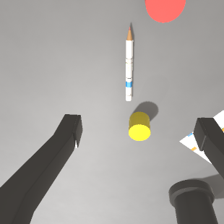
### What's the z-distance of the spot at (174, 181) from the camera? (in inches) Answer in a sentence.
Looking through the camera, the spot at (174, 181) is about 16.3 inches away.

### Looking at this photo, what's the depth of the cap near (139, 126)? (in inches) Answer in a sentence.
As far as I can tell, the cap near (139, 126) is 11.6 inches from the camera.

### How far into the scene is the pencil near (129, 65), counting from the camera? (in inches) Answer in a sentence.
The pencil near (129, 65) sits 10.4 inches from the camera.

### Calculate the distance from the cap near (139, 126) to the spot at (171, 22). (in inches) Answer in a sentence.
The estimated distance from the spot at (171, 22) to the cap near (139, 126) is 5.7 inches.

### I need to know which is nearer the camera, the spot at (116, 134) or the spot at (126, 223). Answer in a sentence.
Between the spot at (126, 223) and the spot at (116, 134), the nearer to the camera turns out to be the spot at (116, 134).

